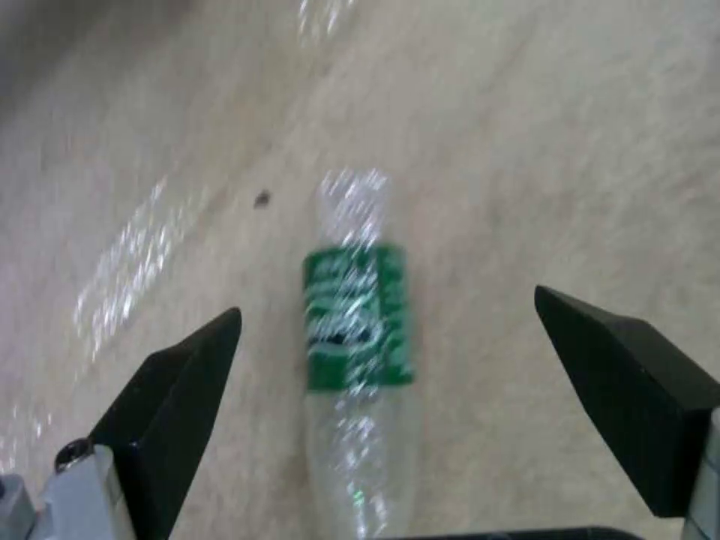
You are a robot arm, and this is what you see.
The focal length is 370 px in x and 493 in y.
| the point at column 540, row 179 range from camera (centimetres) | 24.2 |
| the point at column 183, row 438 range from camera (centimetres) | 8.7 |
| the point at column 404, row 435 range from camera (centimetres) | 20.7 |
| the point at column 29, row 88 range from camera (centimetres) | 30.8 |
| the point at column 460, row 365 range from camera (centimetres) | 22.3 |
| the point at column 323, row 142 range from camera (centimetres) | 26.6 |
